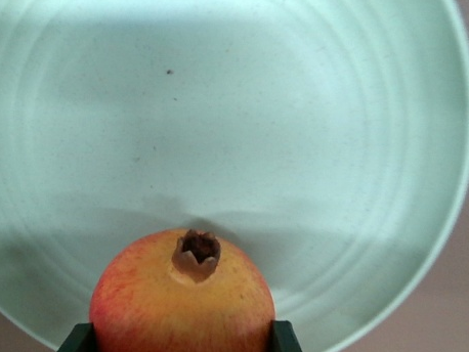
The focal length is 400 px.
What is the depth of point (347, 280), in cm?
18.4
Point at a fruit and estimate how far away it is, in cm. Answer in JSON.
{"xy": [183, 328], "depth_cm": 13.1}
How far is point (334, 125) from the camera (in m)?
0.17
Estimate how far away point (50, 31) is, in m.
0.16
